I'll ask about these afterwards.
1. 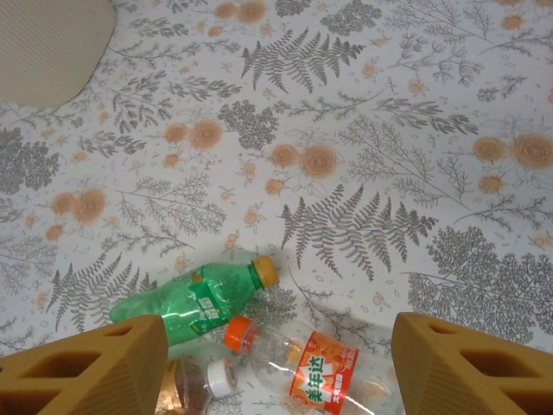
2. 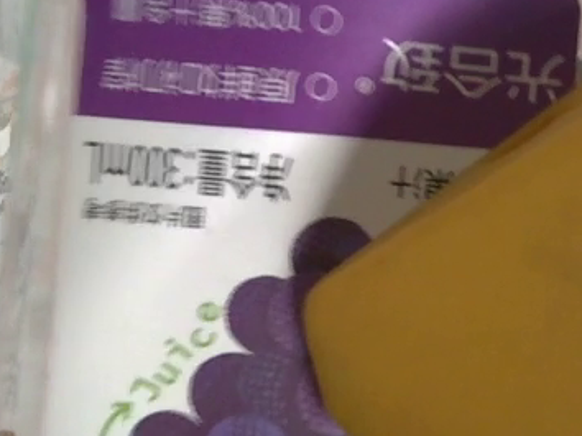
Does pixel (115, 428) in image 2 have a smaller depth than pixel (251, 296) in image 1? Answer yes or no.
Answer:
Yes.
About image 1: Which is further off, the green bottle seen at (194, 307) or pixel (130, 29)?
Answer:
pixel (130, 29)
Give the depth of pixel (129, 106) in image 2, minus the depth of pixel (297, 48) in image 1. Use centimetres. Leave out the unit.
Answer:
-37.0
